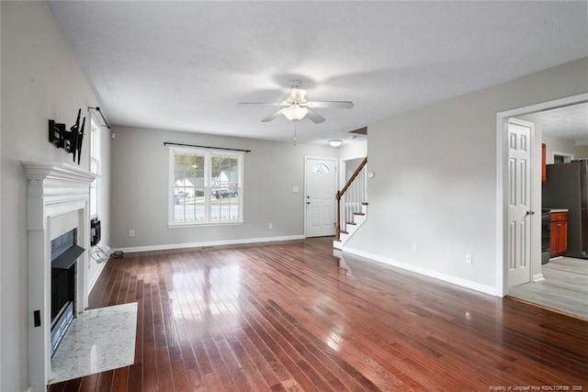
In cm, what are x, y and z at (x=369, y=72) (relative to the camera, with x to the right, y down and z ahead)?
(83, -136, 309)

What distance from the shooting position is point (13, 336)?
4.95 ft

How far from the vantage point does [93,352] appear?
219 cm

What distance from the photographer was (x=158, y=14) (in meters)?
2.10

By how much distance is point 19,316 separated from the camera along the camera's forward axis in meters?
1.59

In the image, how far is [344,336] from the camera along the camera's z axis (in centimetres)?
242

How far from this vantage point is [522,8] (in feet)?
6.64

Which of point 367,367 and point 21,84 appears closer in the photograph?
point 21,84

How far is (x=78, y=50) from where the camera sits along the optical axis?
263 cm

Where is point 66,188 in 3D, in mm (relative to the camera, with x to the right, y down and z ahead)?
(-1766, -57, 2186)

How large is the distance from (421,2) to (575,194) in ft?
18.9

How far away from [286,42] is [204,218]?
4732 mm

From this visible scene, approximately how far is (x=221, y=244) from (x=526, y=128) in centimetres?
588

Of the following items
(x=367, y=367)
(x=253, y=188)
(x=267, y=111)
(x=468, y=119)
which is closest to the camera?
(x=367, y=367)

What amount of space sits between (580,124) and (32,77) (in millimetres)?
7514

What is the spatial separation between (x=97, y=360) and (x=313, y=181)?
6.21 m

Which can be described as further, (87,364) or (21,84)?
(87,364)

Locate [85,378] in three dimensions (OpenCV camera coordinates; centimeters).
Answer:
(-140, 123, 189)

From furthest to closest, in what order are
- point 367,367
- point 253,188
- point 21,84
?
point 253,188
point 367,367
point 21,84

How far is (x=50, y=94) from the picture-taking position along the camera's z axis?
6.95ft

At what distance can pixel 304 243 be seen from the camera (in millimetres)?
6883

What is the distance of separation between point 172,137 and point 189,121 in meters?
1.02

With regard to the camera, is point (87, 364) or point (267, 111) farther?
point (267, 111)
